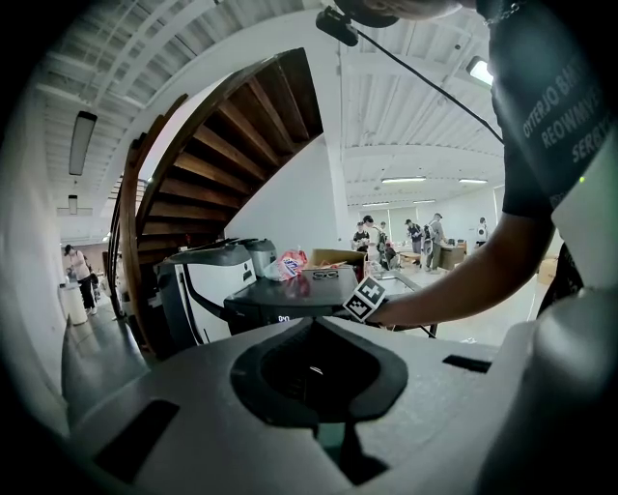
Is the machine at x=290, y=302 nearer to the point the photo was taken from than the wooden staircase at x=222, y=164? Yep.
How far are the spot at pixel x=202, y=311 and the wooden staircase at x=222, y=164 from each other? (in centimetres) 141.1 centimetres.
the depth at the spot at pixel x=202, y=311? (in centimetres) 74.0 centimetres.
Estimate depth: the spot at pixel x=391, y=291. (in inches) 46.2 inches.
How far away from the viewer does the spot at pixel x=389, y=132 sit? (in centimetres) 179.7 centimetres.
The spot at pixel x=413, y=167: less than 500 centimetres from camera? Yep.
